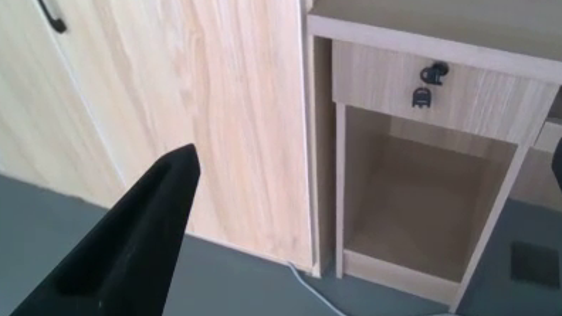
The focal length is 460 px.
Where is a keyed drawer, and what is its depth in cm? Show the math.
Position in the image: (480, 102)
Edge pixels: (334, 72), (545, 115)
Size in the image = sqrt((545 - 334)^2 + (115 - 72)^2) = 215 px
Real size: about 27.6 cm
Depth = focal length * real size / size in the image = 460 * 27.6 / 215 = 59.1 cm
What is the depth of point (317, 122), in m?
0.71
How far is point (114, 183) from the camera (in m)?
0.99
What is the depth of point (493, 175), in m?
0.82
